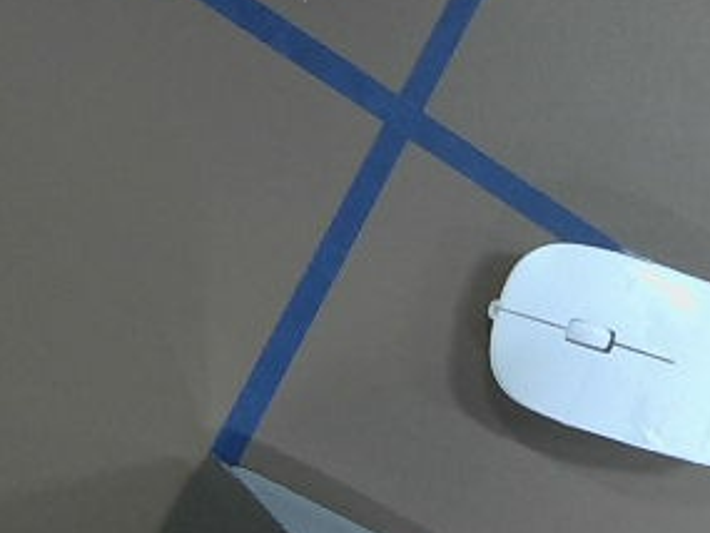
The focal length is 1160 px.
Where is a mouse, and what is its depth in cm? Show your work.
Pixel: (634, 352)
Edges: (606, 437), (663, 267)
Size in the image = √((663 - 606)² + (437 - 267)²) = 179 px
True size ≈ 5.7 cm
Distance from the camera = focal length × true size / size in the image = 1160 × 5.7 / 179 = 36.9 cm
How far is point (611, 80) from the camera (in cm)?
39.4
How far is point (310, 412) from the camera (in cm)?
34.9
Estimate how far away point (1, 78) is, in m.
0.32
